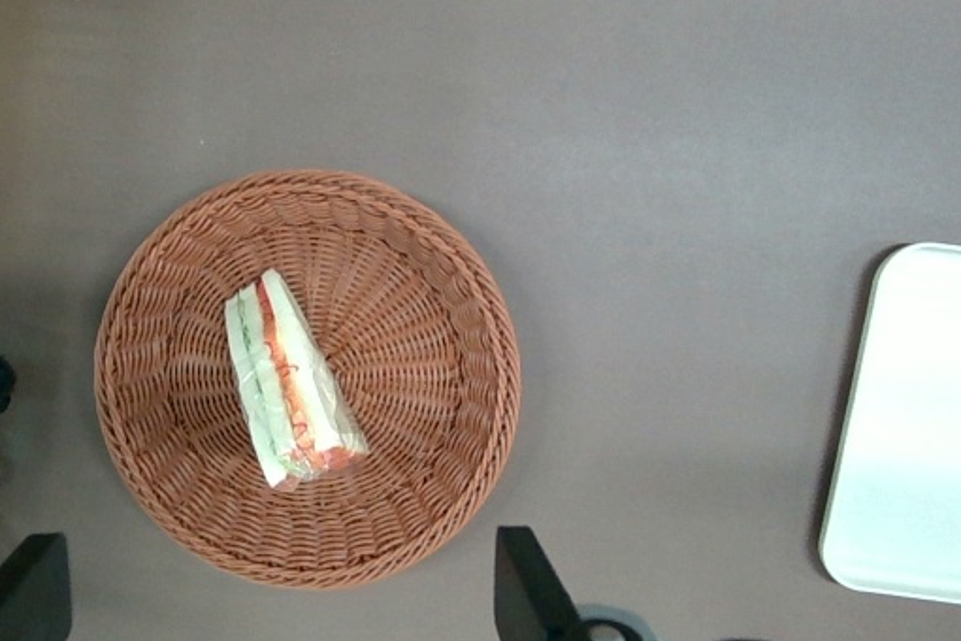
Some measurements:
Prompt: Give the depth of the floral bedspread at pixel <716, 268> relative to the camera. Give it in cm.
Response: I can't spot any floral bedspread.

Prompt: How broad is the round reddish-brown basket at pixel <417, 264> (cm)?
Response: I'd put it at 29.4 cm.

Prompt: Give the pixel coordinates of the cream tray.
Response: <907, 413>

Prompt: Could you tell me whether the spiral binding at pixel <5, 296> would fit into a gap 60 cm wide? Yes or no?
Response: I can't see the spiral binding here.

Prompt: At which pixel can you see a sandwich, and how far away, in cm?
Response: <287, 387>, 48.4 cm

